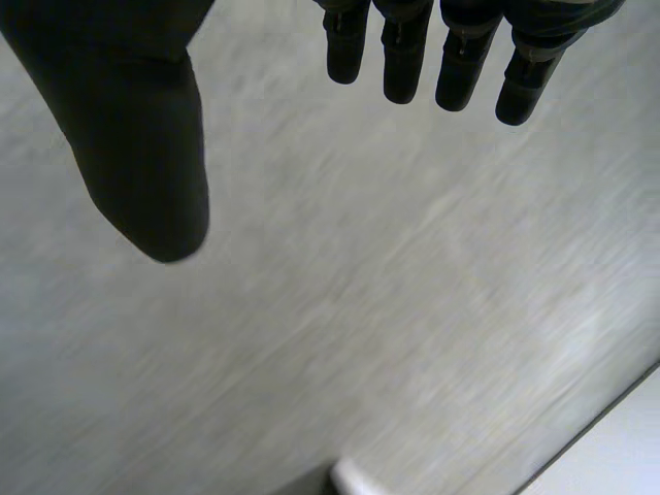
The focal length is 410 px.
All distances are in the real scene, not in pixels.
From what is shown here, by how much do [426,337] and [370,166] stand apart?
19.89 inches

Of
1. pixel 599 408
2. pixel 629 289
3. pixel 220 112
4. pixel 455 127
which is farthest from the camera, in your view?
pixel 599 408

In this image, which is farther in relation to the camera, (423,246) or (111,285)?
(423,246)

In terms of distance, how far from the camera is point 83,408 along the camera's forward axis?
71.6cm

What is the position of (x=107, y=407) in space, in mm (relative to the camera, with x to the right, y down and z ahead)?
(-400, 300, 736)

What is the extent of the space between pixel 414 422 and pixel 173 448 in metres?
0.673

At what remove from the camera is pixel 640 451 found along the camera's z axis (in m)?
1.607

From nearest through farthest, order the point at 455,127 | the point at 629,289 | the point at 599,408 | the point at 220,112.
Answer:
the point at 220,112 → the point at 455,127 → the point at 629,289 → the point at 599,408

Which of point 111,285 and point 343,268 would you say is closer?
point 111,285

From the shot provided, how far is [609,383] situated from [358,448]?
123.5 centimetres

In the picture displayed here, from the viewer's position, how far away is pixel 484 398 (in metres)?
1.294

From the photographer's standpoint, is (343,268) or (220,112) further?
(343,268)

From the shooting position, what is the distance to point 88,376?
0.695m

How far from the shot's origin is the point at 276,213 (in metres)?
0.718

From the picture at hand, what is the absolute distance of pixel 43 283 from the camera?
602mm

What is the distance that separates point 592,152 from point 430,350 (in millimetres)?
651

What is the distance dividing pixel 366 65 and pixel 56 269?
1.908 ft

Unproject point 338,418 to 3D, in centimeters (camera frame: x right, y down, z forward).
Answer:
(3.1, 44.1, 102.7)

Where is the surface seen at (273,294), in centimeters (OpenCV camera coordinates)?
(-10.1, 9.7, 78.5)

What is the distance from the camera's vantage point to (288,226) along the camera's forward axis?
2.420ft

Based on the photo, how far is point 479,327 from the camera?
111.8 cm

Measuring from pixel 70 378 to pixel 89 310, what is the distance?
0.450 feet

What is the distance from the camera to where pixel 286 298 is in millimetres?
802
